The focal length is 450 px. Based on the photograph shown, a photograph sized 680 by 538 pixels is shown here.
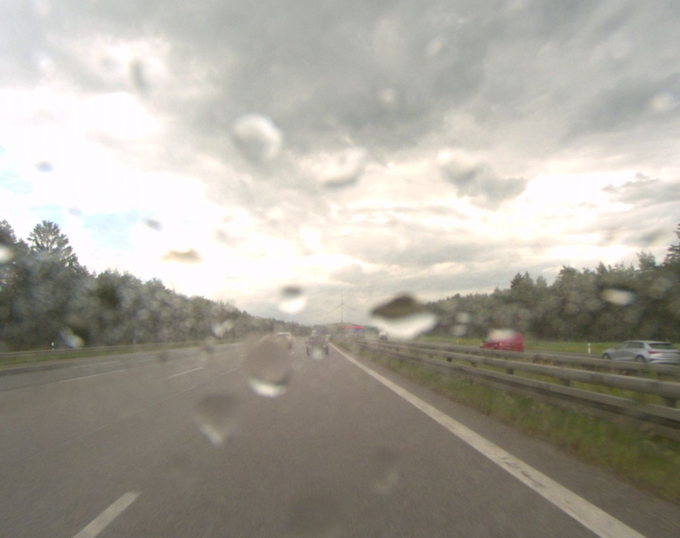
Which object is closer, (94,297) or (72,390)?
(72,390)

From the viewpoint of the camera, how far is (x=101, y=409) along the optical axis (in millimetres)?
9826

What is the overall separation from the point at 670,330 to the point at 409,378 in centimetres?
6776

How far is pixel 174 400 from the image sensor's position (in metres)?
11.2

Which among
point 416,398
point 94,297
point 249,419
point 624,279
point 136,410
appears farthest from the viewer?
point 624,279

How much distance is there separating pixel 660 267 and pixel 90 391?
247ft

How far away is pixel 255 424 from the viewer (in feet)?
26.1

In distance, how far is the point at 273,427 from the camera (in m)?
7.65

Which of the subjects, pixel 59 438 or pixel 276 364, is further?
pixel 276 364

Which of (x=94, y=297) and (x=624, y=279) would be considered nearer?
(x=94, y=297)

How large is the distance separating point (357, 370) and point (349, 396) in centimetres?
757

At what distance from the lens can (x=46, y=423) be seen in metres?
8.20

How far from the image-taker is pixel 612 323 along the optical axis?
267 feet

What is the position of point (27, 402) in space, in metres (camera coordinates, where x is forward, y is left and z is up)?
(11.20, 8.47, -3.55)

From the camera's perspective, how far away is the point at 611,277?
77.6 m

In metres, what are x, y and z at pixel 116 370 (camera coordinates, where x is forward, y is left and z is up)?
(21.55, 11.35, -5.10)

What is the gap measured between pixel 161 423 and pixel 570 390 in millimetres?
7055

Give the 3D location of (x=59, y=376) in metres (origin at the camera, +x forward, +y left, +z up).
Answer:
(18.54, 12.40, -4.70)

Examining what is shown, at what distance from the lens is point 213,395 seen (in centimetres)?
1190

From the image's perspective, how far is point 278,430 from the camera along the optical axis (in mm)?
7392

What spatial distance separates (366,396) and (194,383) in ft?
23.4

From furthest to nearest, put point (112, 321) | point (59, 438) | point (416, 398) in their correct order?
point (112, 321)
point (416, 398)
point (59, 438)

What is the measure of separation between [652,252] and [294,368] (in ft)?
226
